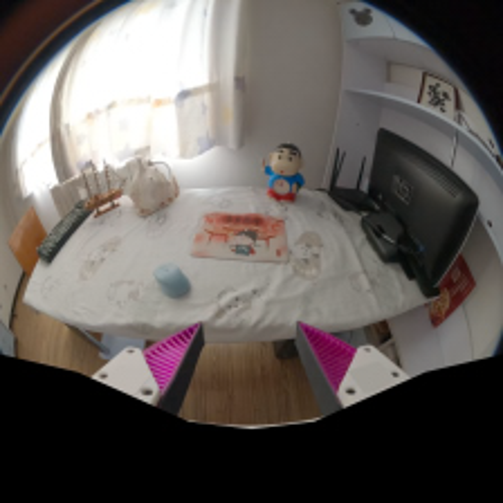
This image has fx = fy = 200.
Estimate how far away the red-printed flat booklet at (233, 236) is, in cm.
59.3
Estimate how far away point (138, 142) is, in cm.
74.2
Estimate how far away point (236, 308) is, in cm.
40.6
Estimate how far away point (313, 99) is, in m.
0.68
